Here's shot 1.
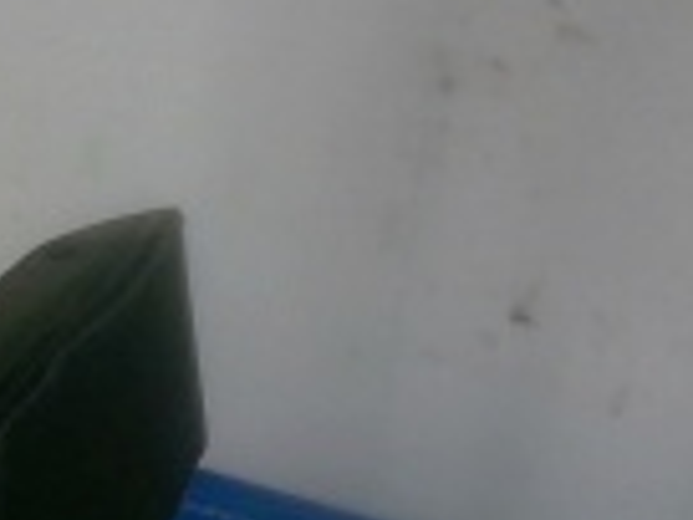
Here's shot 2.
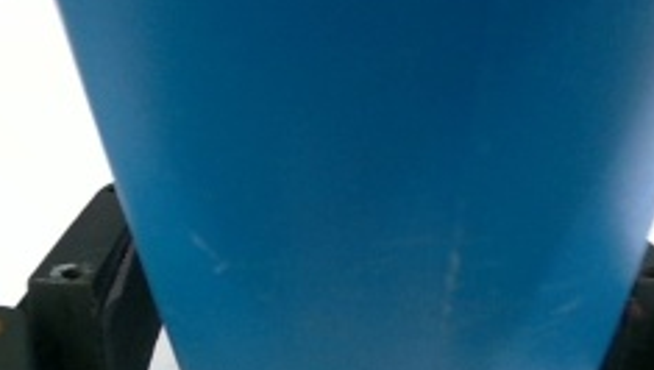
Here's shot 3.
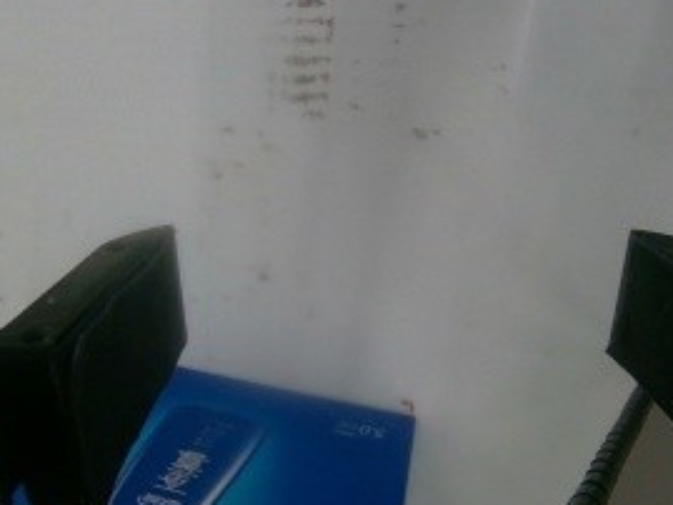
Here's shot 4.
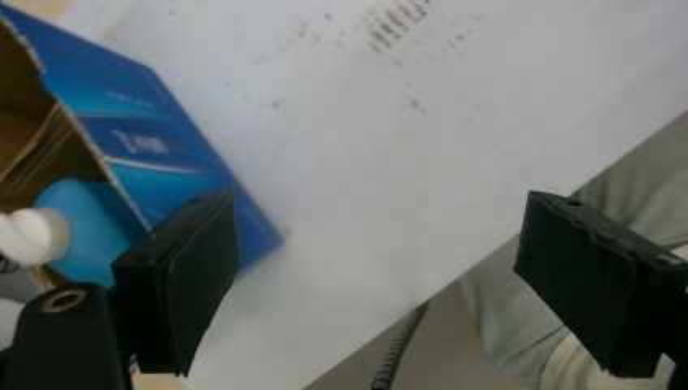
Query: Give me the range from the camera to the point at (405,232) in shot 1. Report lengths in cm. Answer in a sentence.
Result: The point at (405,232) in shot 1 has a depth from the camera of 35.3 centimeters.
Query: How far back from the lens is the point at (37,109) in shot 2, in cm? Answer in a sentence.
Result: From the look of it, the point at (37,109) in shot 2 is 25.4 centimeters from the camera.
